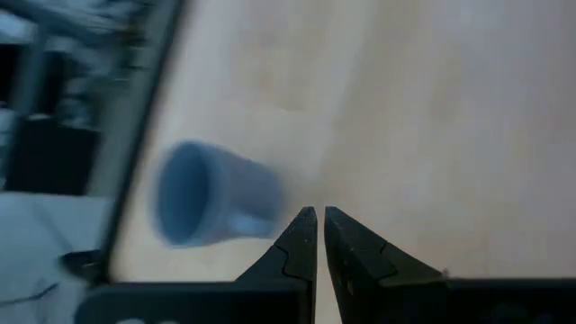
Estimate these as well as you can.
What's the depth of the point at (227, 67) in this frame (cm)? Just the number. 36.4
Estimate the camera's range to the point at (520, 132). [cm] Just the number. 19.3
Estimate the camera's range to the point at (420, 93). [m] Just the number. 0.232
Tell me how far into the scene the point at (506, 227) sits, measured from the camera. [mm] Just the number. 190
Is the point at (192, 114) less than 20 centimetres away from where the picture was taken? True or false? false
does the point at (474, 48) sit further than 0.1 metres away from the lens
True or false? true
